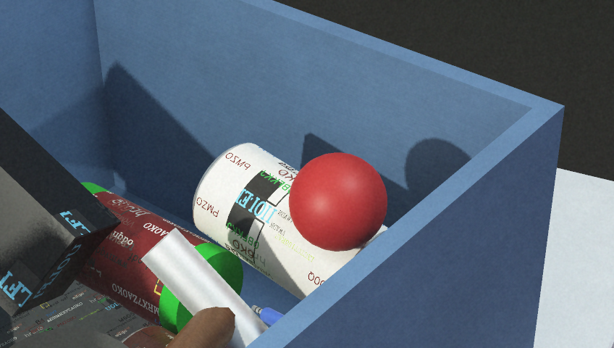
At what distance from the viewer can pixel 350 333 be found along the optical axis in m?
0.610

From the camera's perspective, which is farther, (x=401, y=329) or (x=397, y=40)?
(x=397, y=40)

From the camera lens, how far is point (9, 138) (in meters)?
0.788

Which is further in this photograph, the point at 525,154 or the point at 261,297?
the point at 261,297

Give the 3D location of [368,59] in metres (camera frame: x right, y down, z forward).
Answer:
(0.039, -0.072, 0.791)

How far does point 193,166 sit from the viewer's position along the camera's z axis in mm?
959

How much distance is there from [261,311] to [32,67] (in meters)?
0.320

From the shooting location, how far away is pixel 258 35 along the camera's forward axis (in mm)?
845

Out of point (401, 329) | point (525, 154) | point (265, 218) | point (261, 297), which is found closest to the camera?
point (401, 329)

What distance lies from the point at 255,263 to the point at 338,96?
130 mm

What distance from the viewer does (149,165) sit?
0.996 metres

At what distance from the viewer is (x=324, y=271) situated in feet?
2.406

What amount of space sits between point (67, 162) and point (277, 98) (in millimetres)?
212

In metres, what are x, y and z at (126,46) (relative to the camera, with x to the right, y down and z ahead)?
(-0.137, -0.096, 0.943)

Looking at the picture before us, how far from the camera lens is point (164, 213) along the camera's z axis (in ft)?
3.307

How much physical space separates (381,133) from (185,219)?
0.244 metres

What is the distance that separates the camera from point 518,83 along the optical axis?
8.428 feet
